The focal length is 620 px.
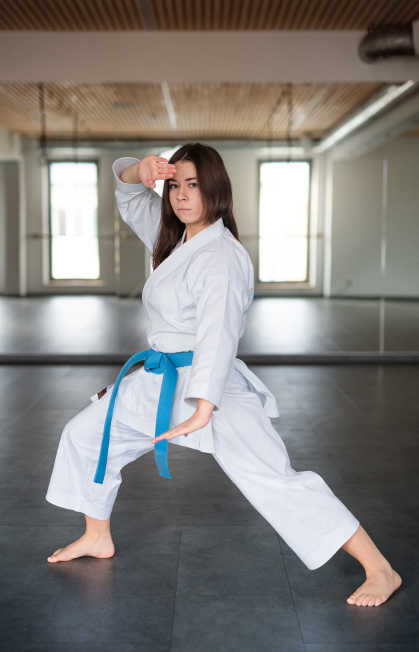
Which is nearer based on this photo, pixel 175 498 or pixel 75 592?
pixel 75 592

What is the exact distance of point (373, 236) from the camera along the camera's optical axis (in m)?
5.71

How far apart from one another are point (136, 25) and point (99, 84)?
1.84 ft

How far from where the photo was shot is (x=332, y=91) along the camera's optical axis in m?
5.38

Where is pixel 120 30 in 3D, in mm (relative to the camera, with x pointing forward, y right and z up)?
(5039, -728, 2417)

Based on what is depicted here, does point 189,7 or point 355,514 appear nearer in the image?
point 355,514

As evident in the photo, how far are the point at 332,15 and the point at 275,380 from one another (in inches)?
113

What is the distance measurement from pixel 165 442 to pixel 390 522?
3.48ft

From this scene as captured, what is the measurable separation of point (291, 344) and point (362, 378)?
1040mm

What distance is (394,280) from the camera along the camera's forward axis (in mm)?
5664

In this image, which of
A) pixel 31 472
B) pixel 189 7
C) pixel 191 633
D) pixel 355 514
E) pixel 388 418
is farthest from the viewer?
pixel 189 7

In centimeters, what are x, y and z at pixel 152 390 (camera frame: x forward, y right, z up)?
(176, -16, -19)

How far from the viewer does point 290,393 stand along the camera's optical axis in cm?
430

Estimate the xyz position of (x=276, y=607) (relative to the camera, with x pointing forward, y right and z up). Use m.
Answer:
(1.69, 0.18, -0.77)

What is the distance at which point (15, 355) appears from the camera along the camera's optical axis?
5461mm

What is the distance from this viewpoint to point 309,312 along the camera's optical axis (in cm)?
559

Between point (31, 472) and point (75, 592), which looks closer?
point (75, 592)

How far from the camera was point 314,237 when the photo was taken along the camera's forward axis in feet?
18.5

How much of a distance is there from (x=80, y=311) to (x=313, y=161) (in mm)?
2480

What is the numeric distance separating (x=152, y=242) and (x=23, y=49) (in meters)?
3.92

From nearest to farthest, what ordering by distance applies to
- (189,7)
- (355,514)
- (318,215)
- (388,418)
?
(355,514) → (388,418) → (189,7) → (318,215)

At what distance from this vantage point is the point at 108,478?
73.4 inches

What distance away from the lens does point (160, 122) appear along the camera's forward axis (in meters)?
5.46
